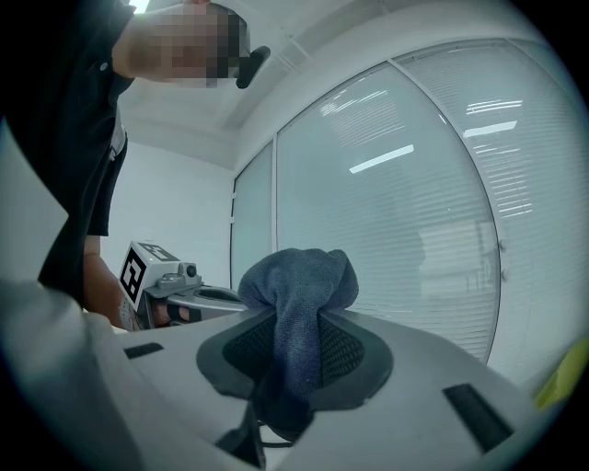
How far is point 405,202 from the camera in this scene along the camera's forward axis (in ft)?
1.453

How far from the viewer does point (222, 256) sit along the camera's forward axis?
1.534 m

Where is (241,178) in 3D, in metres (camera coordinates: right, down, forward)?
(-0.667, -0.688, 1.589)

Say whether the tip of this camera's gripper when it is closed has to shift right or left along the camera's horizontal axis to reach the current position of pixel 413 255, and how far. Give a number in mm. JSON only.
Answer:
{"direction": "right", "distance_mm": 430}

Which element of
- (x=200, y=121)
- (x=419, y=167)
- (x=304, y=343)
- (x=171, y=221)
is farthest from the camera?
(x=200, y=121)

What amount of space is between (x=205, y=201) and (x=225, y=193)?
0.926 ft

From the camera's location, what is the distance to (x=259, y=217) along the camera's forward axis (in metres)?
1.147

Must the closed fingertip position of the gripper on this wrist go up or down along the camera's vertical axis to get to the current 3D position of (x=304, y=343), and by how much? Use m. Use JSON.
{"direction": "down", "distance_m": 0.025}

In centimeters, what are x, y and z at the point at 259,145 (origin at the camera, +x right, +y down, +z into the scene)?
(-38.0, -94.5, 131.2)

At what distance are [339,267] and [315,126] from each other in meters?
1.046

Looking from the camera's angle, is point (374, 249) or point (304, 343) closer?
point (304, 343)

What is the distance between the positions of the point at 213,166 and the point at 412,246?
2.153 m

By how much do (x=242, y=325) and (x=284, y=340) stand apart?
0.125 ft

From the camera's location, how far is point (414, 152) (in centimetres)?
40.7

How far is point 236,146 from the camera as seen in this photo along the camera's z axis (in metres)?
1.885

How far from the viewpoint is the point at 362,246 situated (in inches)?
21.95

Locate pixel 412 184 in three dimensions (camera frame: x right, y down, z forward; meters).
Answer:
(0.445, -0.191, 0.421)

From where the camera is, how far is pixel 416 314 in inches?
14.47

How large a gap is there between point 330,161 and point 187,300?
2.666 ft

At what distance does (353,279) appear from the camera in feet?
0.360

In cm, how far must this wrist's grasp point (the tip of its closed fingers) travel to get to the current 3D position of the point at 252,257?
115.1

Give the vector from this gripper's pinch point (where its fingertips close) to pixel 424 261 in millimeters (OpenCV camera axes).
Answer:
(457, 42, 272)

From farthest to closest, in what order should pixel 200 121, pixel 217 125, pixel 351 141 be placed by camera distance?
1. pixel 217 125
2. pixel 200 121
3. pixel 351 141

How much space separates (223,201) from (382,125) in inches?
69.53

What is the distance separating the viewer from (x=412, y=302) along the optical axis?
0.386 meters

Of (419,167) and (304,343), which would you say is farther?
(419,167)
